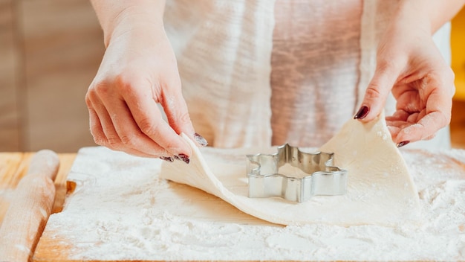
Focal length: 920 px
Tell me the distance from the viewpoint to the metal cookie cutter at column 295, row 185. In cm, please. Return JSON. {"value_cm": 78.5}
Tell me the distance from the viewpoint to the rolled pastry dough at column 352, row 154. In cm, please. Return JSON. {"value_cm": 86.8}
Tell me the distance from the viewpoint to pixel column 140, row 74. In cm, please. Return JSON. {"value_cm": 73.8}
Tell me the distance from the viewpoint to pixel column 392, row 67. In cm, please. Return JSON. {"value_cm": 86.8}
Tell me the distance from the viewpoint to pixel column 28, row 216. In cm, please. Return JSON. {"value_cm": 77.7}
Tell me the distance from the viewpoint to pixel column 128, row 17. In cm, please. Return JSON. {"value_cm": 81.0}
